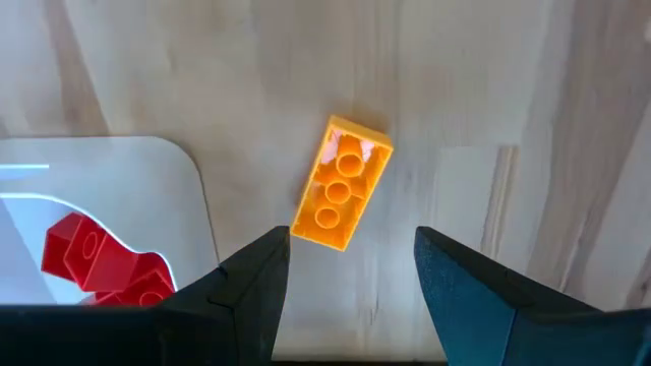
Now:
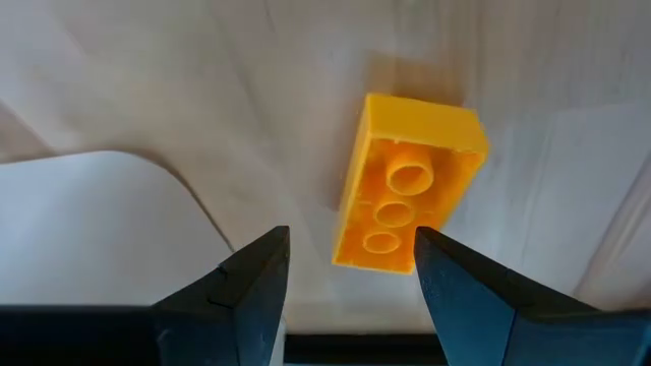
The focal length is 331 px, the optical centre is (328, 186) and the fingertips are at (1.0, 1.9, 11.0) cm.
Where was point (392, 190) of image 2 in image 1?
[338, 172]
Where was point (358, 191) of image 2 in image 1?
[314, 176]
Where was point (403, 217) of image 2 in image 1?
[343, 195]
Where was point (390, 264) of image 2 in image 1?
[331, 239]
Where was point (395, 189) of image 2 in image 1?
[340, 170]
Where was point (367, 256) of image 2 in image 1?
[316, 230]
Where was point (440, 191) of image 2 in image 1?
[367, 180]
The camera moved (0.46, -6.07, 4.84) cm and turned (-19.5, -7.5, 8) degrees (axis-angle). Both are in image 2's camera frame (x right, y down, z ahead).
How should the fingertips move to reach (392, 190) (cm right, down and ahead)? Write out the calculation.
Match in image 1: (338, 172)
Lens distortion: small
Without the rotation = (338, 172) rotated by (19.5, 7.5, -8) degrees = (374, 47)
Shift in y = 47 - 190 = -143 px
Pixels from centre = 47 - 186 = -139 px
Depth = (focal length · move down - pixels from centre · move ahead) / shift = (331 · (-6.07) - (-139) · 4.84) / (-143) = (-2009.17 - (-672.76)) / (-143) = -1336.41 / (-143) = 9.3 cm
Right of the camera = (x - centre x) · depth / focal length = (392 - 328) · 9.3 / 331 = 1.8 cm
Down from the camera = (y - centre y) · depth / focal length = (190 - 186) · 9.3 / 331 = 0.1 cm
From the fingertips = (right, down, depth) - fingertips = (1.8, 0.1, 9.3) - (1.0, 1.9, 11.0) = (0.8, -1.8, -1.7) cm
Would the fingertips close on that exact spot? no
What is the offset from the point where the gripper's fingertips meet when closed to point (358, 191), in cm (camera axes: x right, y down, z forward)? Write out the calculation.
Match in image 1: (314, 176)
Lens distortion: small
Without the rotation = (314, 176) rotated by (19.5, 7.5, -8) degrees = (349, 57)
Shift in y = 57 - 191 = -134 px
Pixels from centre = 57 - 186 = -129 px
Depth = (focal length · move down - pixels from centre · move ahead) / shift = (331 · (-6.07) - (-129) · 4.84) / (-134) = (-2009.17 - (-624.36)) / (-134) = -1384.81 / (-134) = 10.3 cm
Right of the camera = (x - centre x) · depth / focal length = (358 - 328) · 10.3 / 331 = 0.9 cm
Down from the camera = (y - centre y) · depth / focal length = (191 - 186) · 10.3 / 331 = 0.2 cm
From the fingertips = (right, down, depth) - fingertips = (0.9, 0.2, 10.3) - (1.0, 1.9, 11.0) = (-0.1, -1.7, -0.7) cm
Would the fingertips close on that exact spot? no
